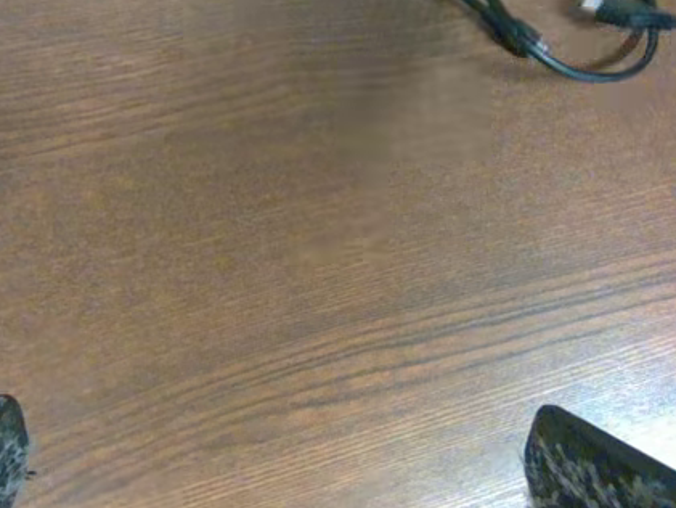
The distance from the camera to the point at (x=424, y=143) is 31.4 centimeters.
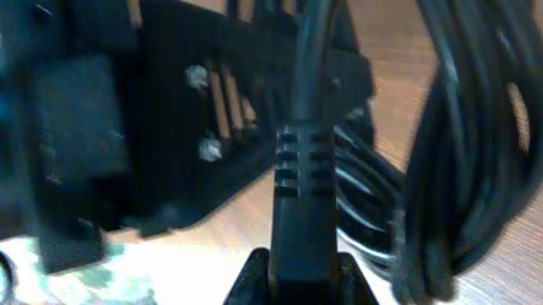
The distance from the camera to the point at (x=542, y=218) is 23.5 centimeters.
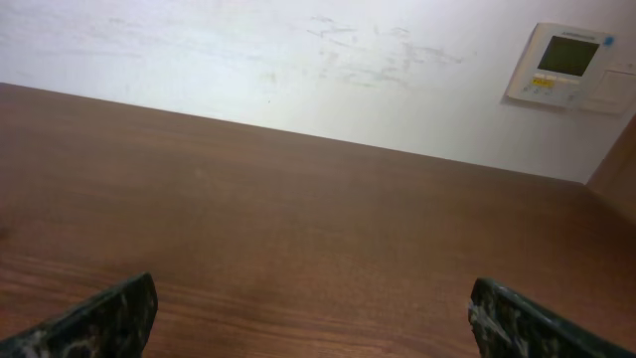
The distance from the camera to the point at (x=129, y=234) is 33.1 centimeters.
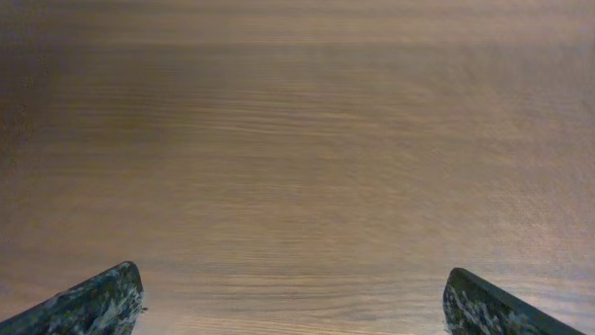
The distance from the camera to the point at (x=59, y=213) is 31.9 centimeters.
